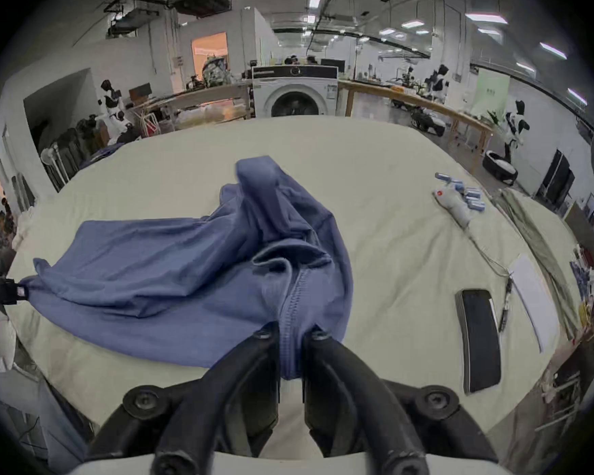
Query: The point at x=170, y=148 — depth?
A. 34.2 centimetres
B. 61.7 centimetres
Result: B. 61.7 centimetres
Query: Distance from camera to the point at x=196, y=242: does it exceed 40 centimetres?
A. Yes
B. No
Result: B. No
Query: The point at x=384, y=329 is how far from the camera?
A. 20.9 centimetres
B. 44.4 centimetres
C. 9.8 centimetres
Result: A. 20.9 centimetres
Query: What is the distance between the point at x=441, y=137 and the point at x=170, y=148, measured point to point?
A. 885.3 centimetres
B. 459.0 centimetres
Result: B. 459.0 centimetres
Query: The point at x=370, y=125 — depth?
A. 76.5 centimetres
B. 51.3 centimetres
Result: A. 76.5 centimetres
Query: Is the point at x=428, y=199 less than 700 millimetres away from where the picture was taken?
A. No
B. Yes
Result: B. Yes
